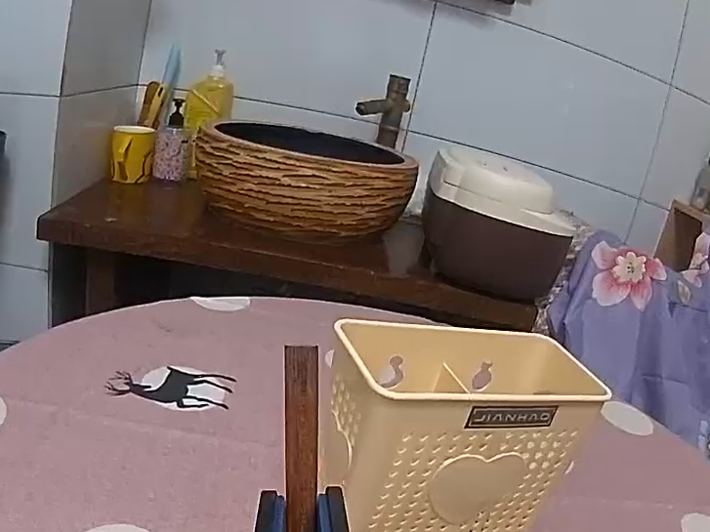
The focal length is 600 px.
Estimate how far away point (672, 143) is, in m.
1.177
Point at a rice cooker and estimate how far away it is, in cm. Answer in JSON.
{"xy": [496, 227], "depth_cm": 80.4}
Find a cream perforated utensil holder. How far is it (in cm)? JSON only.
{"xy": [457, 462], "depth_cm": 27.9}
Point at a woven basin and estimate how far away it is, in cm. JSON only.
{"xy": [306, 179], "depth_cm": 84.6}
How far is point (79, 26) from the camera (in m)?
0.803
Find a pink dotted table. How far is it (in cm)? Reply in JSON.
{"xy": [8, 481], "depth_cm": 36.1}
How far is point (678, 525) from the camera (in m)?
0.445
